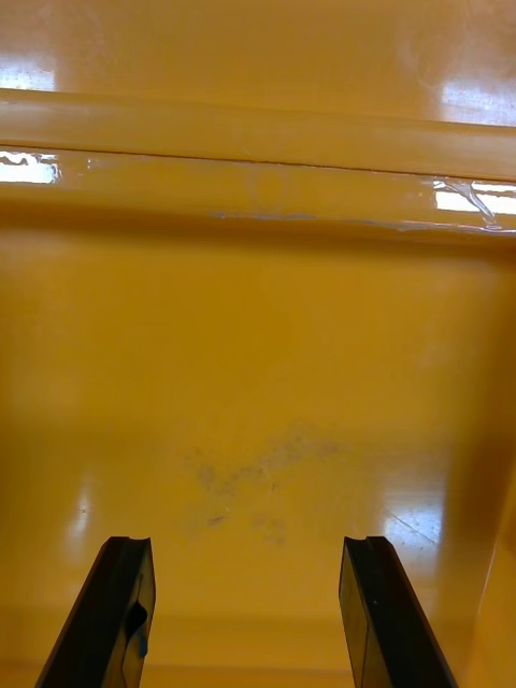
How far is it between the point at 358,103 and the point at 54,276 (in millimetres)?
156

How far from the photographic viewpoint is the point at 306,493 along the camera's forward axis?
9.08 inches

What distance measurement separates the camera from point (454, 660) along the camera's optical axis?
0.869 feet

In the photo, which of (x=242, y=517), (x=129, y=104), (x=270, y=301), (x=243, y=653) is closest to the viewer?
(x=129, y=104)

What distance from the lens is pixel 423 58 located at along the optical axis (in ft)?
0.577

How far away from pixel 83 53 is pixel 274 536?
0.252 m

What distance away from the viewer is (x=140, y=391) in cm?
21.3

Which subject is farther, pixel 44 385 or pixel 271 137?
pixel 44 385

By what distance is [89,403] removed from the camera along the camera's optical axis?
21.5 cm

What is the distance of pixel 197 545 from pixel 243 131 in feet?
0.694

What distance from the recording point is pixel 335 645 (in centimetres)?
26.0

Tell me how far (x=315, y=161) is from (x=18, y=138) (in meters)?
0.088

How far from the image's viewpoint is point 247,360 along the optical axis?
21.0 centimetres

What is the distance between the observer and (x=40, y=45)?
17.3cm

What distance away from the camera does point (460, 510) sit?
9.28 inches

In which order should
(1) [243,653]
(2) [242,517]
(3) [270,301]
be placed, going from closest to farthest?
1. (3) [270,301]
2. (2) [242,517]
3. (1) [243,653]

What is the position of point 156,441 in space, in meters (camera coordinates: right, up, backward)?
(-0.048, -0.051, -0.221)

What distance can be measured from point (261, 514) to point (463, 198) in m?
0.183

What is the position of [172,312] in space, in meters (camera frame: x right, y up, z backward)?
(-0.036, 0.015, -0.203)

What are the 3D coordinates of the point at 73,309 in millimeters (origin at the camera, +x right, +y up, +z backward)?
(-83, 17, -202)

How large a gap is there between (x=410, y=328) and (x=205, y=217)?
0.401 feet

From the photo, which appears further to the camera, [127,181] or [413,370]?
[413,370]
